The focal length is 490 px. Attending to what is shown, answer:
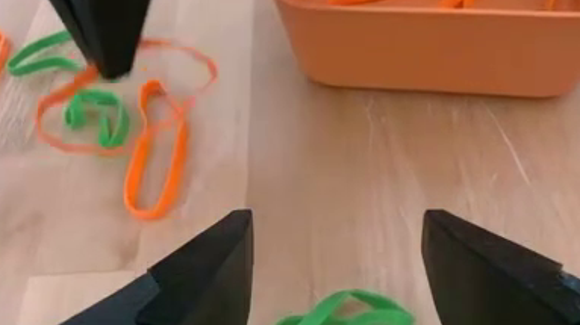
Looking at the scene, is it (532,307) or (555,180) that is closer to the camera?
(532,307)

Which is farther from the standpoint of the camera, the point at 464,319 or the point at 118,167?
the point at 118,167

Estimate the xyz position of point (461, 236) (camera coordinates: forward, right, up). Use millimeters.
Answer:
(89, 31, -13)

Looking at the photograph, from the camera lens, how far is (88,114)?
10.04 inches

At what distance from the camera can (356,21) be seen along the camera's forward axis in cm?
19.2

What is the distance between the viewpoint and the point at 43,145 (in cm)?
24.9

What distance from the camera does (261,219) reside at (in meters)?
0.211

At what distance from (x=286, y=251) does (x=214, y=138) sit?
0.070 meters

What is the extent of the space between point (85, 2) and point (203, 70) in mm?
101

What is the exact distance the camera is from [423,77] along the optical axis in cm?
21.8

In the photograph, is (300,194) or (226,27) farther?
(226,27)

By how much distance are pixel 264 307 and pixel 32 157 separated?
143 millimetres

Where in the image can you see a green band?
[318,316]

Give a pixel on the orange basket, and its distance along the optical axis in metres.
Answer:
(459, 21), 0.183 metres

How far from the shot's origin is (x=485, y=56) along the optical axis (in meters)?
0.199

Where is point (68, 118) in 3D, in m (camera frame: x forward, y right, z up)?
(0.252, -0.113, 0.023)

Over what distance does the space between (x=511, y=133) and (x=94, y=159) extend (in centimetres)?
19.6

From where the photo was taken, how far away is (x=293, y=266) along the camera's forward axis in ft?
0.650

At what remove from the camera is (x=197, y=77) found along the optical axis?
26.1cm
